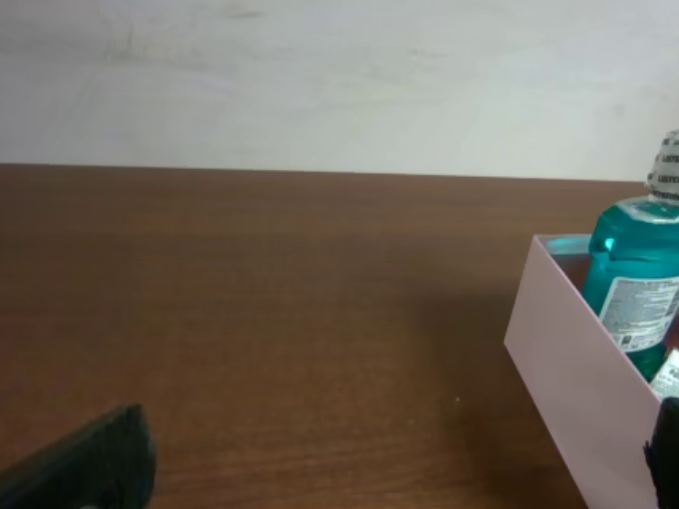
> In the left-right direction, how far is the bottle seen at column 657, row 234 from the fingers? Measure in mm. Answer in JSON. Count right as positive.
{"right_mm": 136}
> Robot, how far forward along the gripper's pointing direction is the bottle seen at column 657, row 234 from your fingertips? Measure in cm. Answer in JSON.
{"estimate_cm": 18.2}
